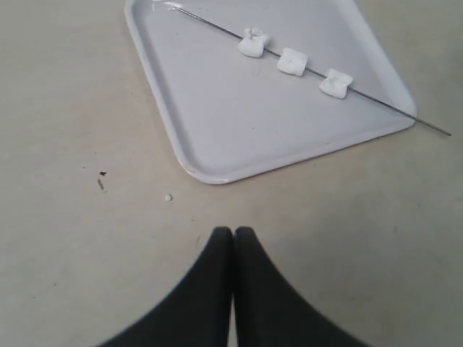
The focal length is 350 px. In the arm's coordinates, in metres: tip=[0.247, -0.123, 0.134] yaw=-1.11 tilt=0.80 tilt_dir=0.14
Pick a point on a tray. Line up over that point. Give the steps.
Tray: pixel (240, 118)
Spot straight below the gripper: (168, 279)
Error right in the picture ~ 0.054 m
Error up in the picture ~ 0.135 m
Picture right, in the arm's axes = (cos(yaw), sin(yaw)) = (cos(-1.11), sin(-1.11)) = (0.445, -0.896)
Picture up, in the arm's axes = (-sin(yaw), cos(yaw)) = (0.896, 0.445)
Move = error right * picture right + error up * picture up = 0.054 * (0.445, -0.896) + 0.135 * (0.896, 0.445) = (0.145, 0.012) m
Goal = tip + move = (0.247, -0.123) + (0.145, 0.012) = (0.392, -0.111) m
Length of the move = sqrt(0.145**2 + 0.012**2) = 0.145 m
Lined up to begin with (within 0.02 m)? 0.145 >= 0.02, so no
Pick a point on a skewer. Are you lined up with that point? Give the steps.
Skewer: pixel (319, 74)
Spot straight below the gripper: (168, 279)
Error right in the picture ~ 0.137 m
Error up in the picture ~ 0.200 m
Picture right, in the arm's axes = (cos(yaw), sin(yaw)) = (cos(-1.11), sin(-1.11)) = (0.445, -0.896)
Picture up, in the arm's axes = (-sin(yaw), cos(yaw)) = (0.896, 0.445)
Move = error right * picture right + error up * picture up = 0.137 * (0.445, -0.896) + 0.200 * (0.896, 0.445) = (0.240, -0.034) m
Goal = tip + move = (0.247, -0.123) + (0.240, -0.034) = (0.487, -0.157) m
Length of the move = sqrt(0.240**2 + (-0.034)**2) = 0.242 m
Lined up (within 0.02 m)? 0.242 >= 0.02, so no
